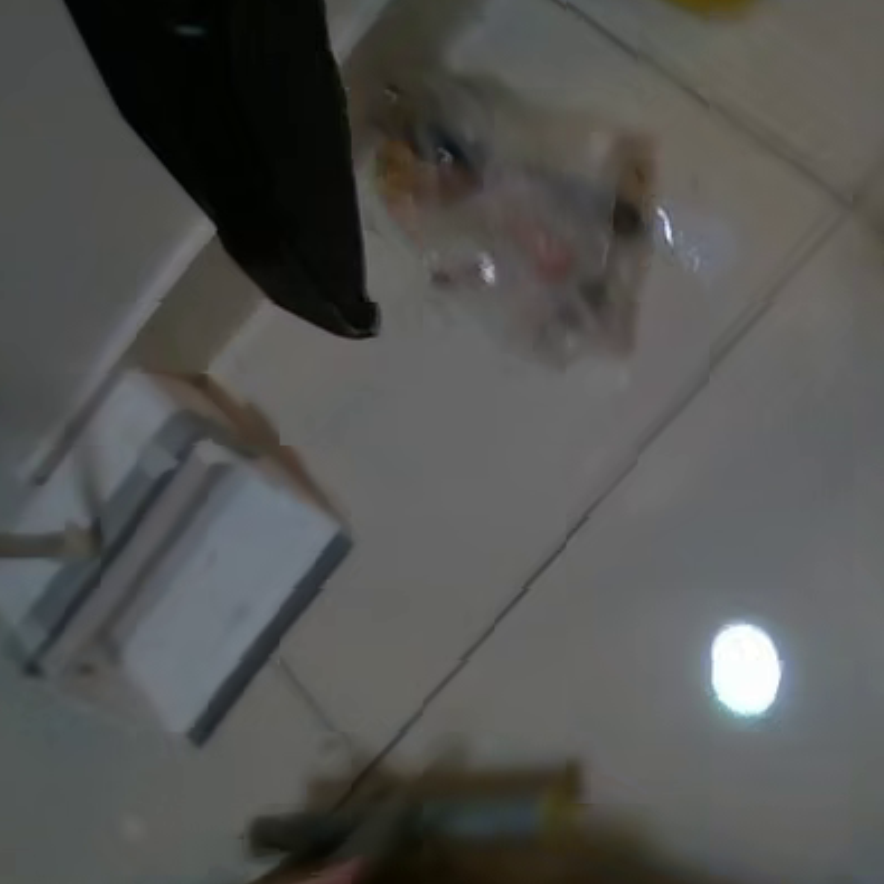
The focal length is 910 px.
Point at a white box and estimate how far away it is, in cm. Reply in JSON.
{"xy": [186, 569], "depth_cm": 79.5}
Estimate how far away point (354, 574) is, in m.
0.776
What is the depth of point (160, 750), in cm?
79.2
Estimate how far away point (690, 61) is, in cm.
73.0
